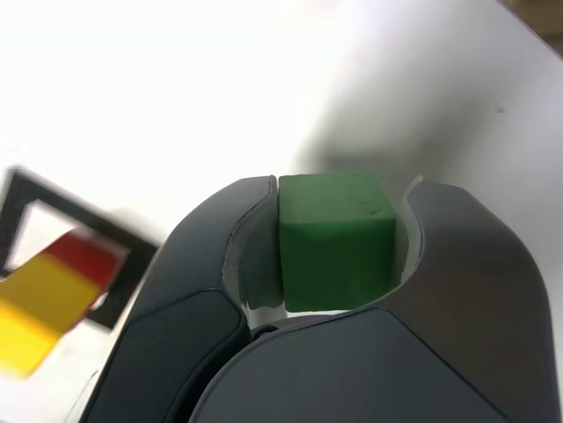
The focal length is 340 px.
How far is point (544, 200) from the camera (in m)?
0.217
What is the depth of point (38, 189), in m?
0.225
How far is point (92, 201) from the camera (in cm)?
22.7
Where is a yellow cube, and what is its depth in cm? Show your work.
Location: (36, 304)
Opposite edges: (15, 270), (75, 325)
Span in pixels = √((75 - 15)² + (325 - 270)²) = 81 px
True span ≈ 4.3 cm
Depth = focal length × true span / span in pixels = 340 × 4.3 / 81 = 18.0 cm
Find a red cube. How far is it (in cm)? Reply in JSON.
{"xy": [86, 258], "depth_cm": 22.8}
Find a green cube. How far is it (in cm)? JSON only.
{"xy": [335, 240], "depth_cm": 10.7}
